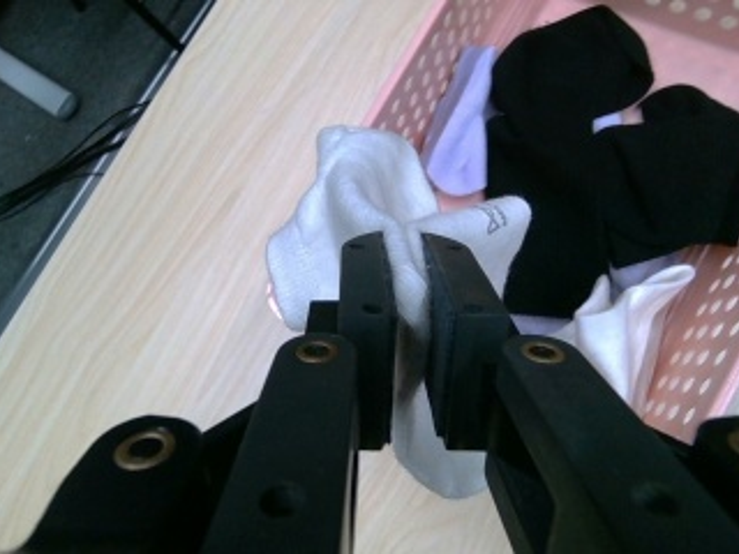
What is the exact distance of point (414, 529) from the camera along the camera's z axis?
31.0 cm

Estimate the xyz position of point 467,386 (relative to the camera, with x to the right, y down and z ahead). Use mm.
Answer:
(17, 19, 86)

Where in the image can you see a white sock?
[363,195]

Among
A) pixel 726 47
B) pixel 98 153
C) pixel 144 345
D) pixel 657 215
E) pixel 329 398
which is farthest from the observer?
pixel 98 153

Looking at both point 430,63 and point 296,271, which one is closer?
point 296,271

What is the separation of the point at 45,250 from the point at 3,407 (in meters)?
0.944

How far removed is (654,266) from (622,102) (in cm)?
10.6

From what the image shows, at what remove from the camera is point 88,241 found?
402 mm

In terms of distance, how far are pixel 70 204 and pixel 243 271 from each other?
1059 millimetres

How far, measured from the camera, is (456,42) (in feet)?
1.022

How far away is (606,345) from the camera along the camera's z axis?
235mm

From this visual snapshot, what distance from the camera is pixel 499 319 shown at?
82 mm

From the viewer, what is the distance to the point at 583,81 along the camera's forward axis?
31.8cm

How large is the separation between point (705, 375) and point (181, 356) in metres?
0.323

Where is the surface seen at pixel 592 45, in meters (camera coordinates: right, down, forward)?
(0.144, -0.150, 0.323)

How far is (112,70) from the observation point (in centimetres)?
124.0

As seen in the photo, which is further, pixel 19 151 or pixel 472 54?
pixel 19 151

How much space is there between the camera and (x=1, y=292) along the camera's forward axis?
1197mm
